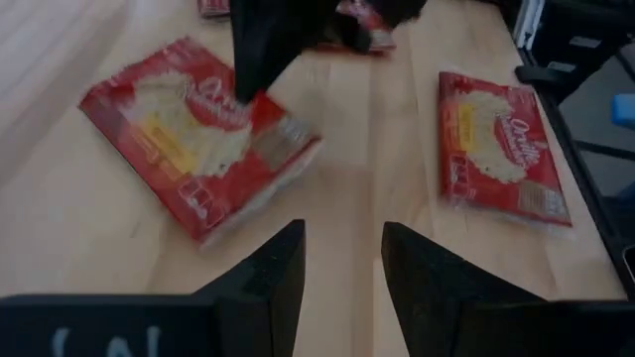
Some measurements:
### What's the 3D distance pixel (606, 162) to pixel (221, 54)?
About 1.820 m.

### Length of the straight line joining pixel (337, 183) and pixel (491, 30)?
About 0.350 m.

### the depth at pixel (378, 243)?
I'd say 0.227 m.

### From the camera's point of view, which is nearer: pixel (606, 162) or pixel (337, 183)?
Pixel (337, 183) is closest.

